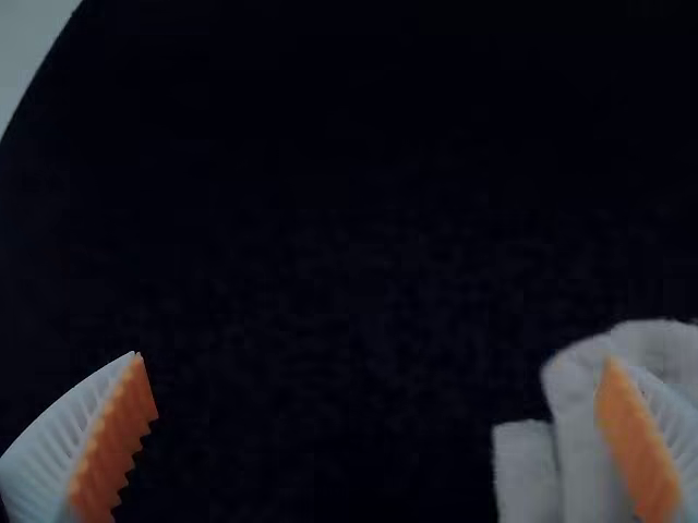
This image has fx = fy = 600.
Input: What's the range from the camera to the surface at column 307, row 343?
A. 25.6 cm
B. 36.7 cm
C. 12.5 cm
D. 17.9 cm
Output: D.
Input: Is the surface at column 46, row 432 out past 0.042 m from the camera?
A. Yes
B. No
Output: A.
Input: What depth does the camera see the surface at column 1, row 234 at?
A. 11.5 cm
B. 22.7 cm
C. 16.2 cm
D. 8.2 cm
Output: B.
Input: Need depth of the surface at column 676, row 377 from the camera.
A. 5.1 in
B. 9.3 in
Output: A.
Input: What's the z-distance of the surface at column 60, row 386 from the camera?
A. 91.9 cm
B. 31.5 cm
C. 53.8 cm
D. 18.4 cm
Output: D.
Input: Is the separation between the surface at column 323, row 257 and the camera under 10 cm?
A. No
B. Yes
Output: A.
